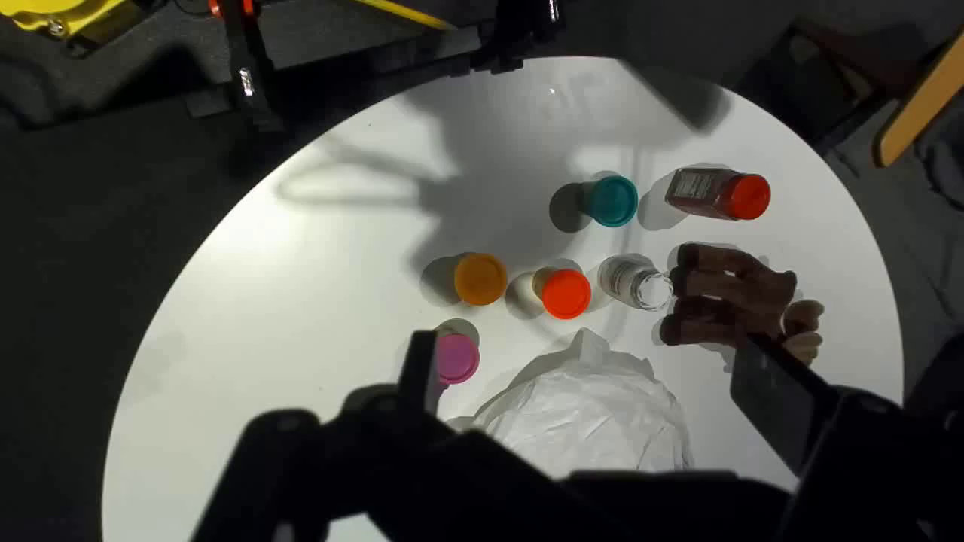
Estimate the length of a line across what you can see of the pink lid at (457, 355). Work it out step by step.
Physical size: about 4.8 cm
Edge pixels: (457, 334), (457, 383)
Size in pixels = 383 - 334 = 49 px
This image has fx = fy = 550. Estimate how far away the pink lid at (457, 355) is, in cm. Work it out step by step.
Distance from the camera = focal length * physical size / size in pixels = 550 * 4.8 / 49 = 53.9 cm
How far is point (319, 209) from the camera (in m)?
0.528
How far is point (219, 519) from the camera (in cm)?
8.4
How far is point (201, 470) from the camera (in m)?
0.552
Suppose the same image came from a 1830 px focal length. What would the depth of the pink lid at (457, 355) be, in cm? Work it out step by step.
Distance from the camera = focal length * physical size / size in pixels = 1830 * 4.8 / 49 = 179.3 cm
